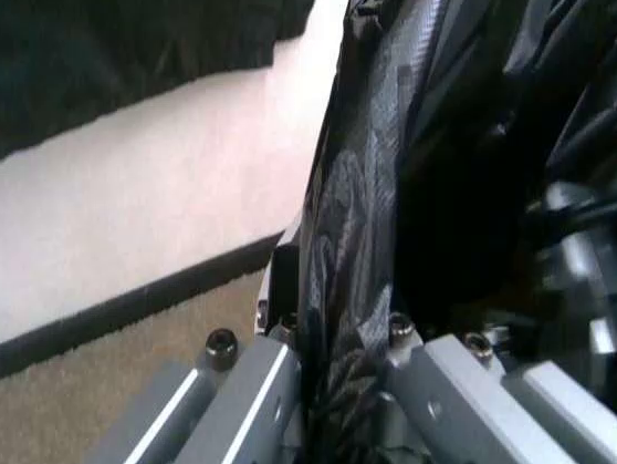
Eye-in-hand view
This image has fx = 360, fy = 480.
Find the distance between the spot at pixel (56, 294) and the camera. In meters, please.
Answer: 0.418 meters.
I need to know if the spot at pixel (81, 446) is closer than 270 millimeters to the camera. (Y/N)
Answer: N.
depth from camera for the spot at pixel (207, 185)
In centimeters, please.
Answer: 44.7 centimeters.
